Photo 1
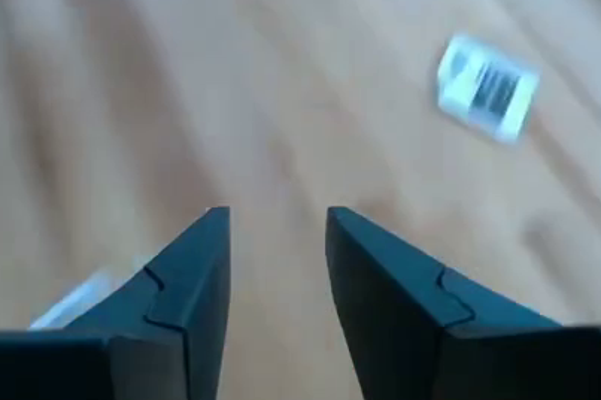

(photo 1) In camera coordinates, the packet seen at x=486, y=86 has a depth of 284mm.
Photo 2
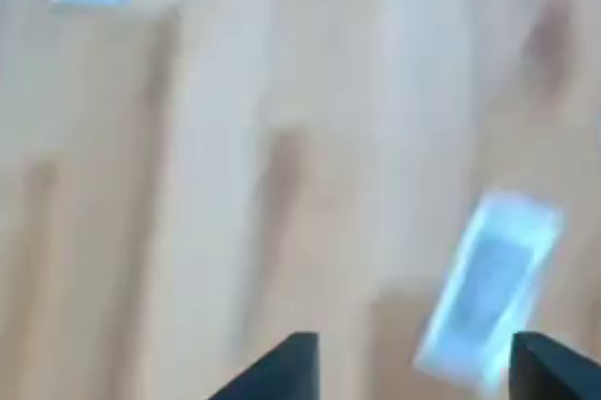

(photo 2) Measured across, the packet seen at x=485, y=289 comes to 32mm.
